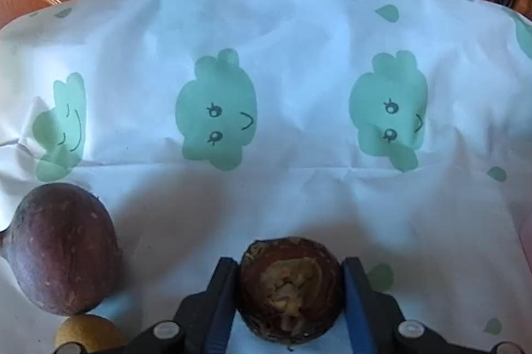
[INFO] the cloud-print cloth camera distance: 17.1 cm.
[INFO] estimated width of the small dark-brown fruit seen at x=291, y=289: 3.5 cm.
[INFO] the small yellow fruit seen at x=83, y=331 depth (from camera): 8.8 cm.
